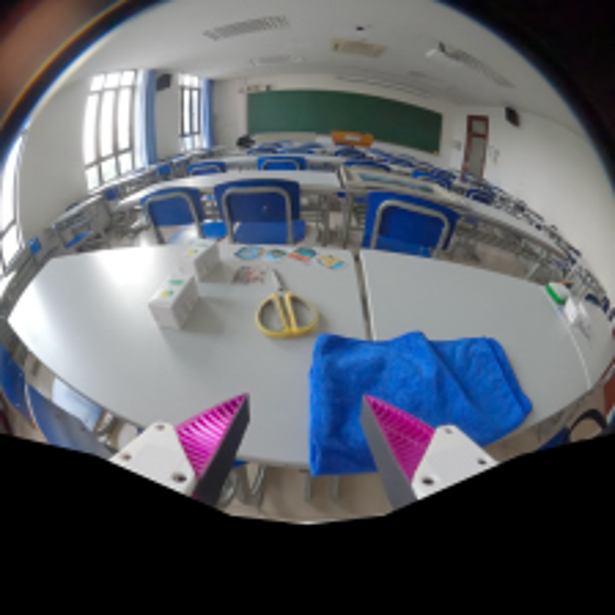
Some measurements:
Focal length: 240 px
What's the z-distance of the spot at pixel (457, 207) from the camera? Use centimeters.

About 90.1 centimeters.

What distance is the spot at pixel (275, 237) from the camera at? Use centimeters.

112.2 centimeters or so.

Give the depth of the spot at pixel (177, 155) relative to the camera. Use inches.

About 147.8 inches from the camera.

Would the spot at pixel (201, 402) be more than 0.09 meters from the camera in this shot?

Yes

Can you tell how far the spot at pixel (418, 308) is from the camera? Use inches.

Somewhere near 13.7 inches.

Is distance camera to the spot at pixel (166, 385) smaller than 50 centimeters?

Yes

